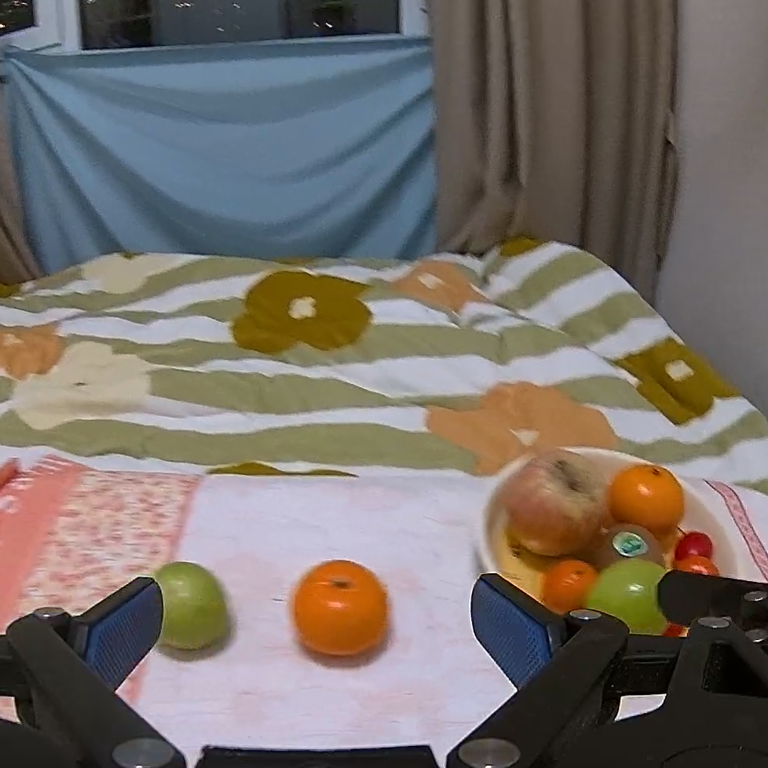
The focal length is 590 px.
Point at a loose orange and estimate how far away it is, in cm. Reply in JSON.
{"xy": [341, 605], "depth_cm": 31.9}
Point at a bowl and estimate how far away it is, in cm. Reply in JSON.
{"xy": [489, 528], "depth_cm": 37.9}
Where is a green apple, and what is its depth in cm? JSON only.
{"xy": [189, 605], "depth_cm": 32.1}
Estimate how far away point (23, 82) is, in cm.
120.9
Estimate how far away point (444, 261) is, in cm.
130.0
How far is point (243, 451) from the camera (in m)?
0.808
